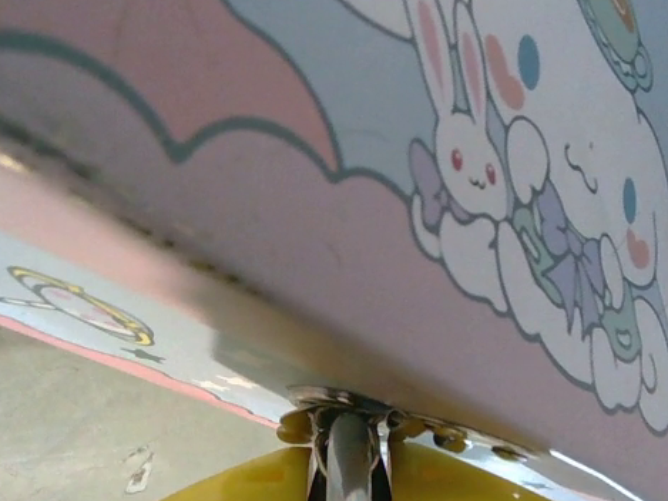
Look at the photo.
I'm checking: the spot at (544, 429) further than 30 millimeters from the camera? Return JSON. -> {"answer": true}
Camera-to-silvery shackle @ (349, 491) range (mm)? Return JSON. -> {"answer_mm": 63}
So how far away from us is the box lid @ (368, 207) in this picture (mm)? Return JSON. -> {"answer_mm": 53}
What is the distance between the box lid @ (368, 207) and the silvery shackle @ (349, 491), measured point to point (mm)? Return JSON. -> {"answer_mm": 33}
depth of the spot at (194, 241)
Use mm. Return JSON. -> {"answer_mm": 42}
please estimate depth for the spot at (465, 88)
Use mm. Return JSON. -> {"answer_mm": 66}
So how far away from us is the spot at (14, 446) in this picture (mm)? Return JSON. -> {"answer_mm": 132}
